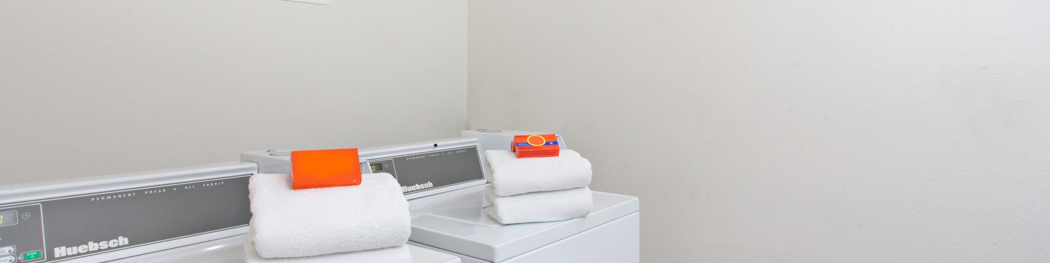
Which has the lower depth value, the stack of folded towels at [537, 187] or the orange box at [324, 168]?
the orange box
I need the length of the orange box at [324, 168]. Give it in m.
0.126 m
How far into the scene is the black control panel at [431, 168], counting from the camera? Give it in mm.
1973 mm
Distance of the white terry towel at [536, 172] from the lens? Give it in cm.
168.9 cm
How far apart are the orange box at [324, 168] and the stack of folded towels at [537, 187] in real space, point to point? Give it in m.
0.531 m
